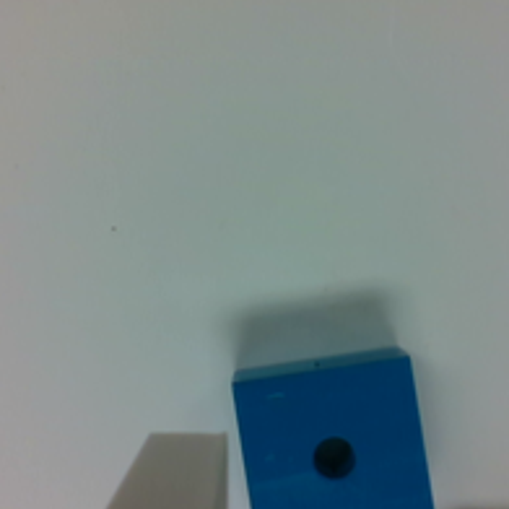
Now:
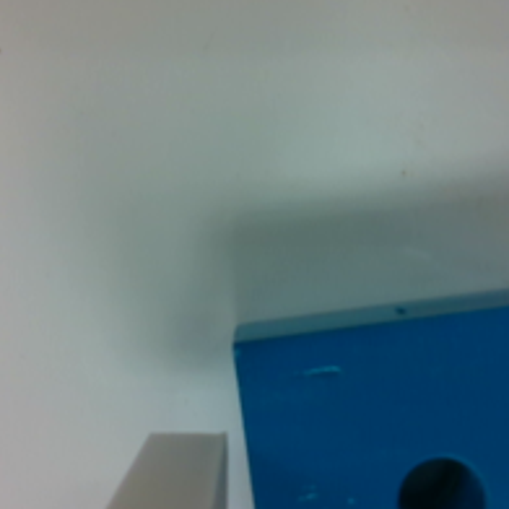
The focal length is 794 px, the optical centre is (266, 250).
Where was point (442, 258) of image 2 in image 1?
[341, 333]
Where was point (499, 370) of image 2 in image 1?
[361, 393]
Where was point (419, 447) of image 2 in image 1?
[323, 432]
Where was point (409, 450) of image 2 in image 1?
[318, 434]
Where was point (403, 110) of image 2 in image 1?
[319, 257]
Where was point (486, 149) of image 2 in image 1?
[363, 276]
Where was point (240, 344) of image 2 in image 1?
[235, 383]
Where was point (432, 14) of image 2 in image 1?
[332, 207]
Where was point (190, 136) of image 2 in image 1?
[208, 273]
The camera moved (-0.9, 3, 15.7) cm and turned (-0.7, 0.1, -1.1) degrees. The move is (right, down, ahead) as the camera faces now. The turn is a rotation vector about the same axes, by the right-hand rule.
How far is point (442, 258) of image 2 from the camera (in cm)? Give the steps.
Match in image 1: (341, 333)
Lens distortion: small
Without the rotation = (341, 333) rotated by (0.7, -0.1, 1.1) degrees = (338, 325)
Parallax in x = 338 - 442 = -104 px
Pixels from centre = 338 - 266 = 72 px
Depth = (focal length * move right - pixels from centre * move ahead) / parallax = (794 * (-0.9) - 72 * 15.7) / (-104) = (-714.6 - 1130.4) / (-104) = -1845 / (-104) = 17.7 cm
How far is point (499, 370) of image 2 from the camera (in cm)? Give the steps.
Match in image 1: (361, 393)
Lens distortion: small
Without the rotation = (361, 393) rotated by (0.7, -0.1, 1.1) degrees = (357, 385)
Parallax in x = 357 - 499 = -142 px
Pixels from centre = 357 - 266 = 91 px
Depth = (focal length * move right - pixels from centre * move ahead) / parallax = (794 * (-0.9) - 91 * 15.7) / (-142) = (-714.6 - 1428.7) / (-142) = -2143.3 / (-142) = 15.1 cm
